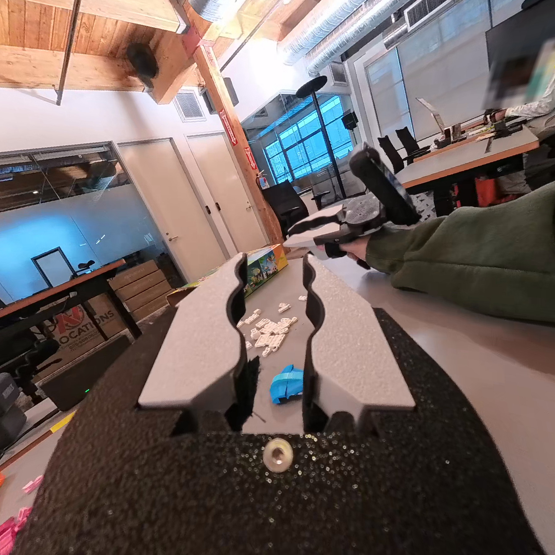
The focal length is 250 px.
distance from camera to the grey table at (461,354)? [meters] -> I'd say 0.207 m.
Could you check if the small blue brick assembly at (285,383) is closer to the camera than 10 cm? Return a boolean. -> false
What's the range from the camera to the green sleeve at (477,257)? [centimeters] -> That's 23.2 cm.
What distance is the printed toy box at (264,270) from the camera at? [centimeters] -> Roughly 61.2 cm.
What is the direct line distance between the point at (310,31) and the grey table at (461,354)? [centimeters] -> Estimated: 527.1 cm.
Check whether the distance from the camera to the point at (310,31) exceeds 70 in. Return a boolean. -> true
